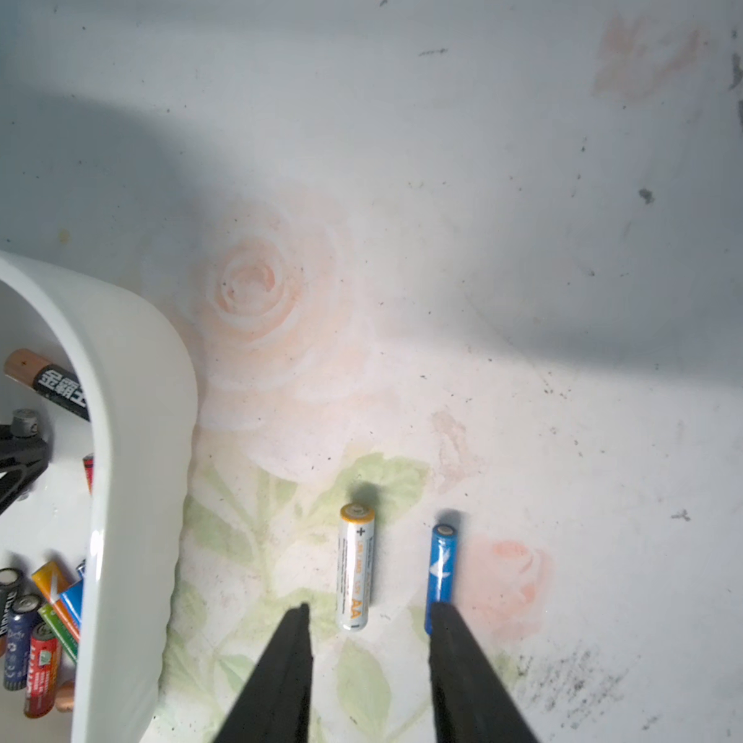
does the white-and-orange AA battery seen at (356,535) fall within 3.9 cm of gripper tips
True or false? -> false
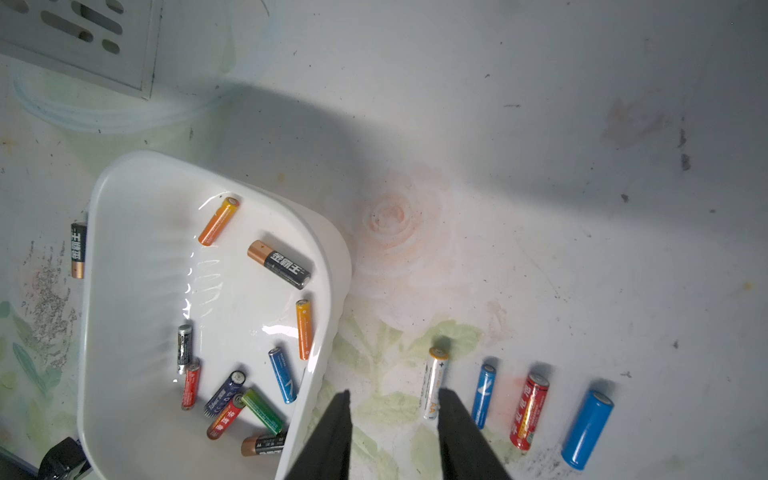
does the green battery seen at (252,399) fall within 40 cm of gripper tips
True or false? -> true
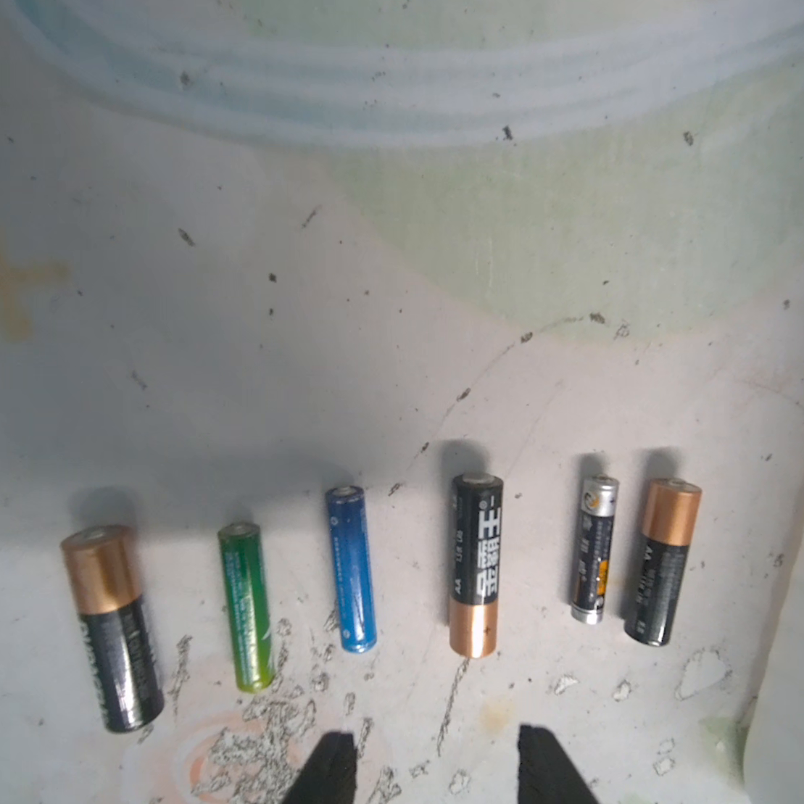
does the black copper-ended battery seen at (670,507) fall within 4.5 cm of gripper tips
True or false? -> false
